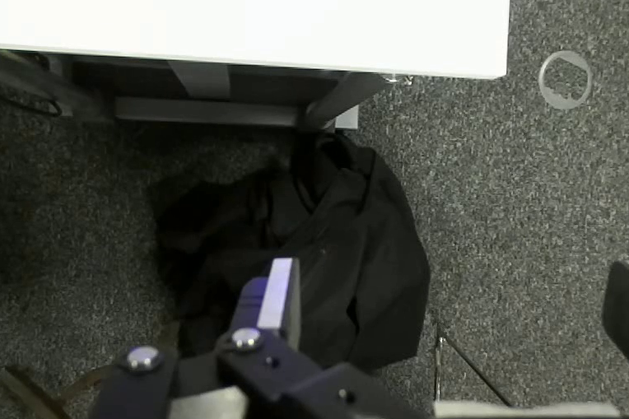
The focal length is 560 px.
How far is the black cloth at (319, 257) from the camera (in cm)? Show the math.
Physical size ≈ 52.1 cm
Opposite edges: (176, 292), (416, 235)
Size in pixels = sqrt((416 - 176)^2 + (292 - 235)^2) = 247 px
Depth = focal length * physical size / size in pixels = 560 * 52.1 / 247 = 118.1 cm
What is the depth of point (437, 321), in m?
1.340
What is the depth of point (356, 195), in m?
1.179
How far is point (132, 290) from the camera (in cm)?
120.7
